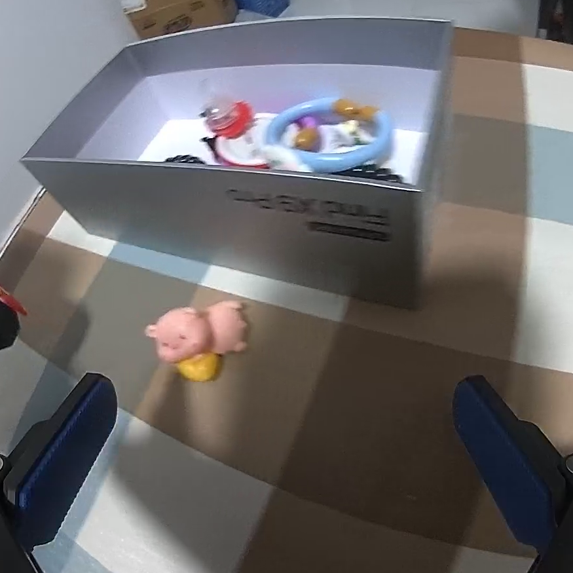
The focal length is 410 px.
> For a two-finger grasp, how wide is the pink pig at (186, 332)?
0.6 inches
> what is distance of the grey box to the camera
4.5 inches
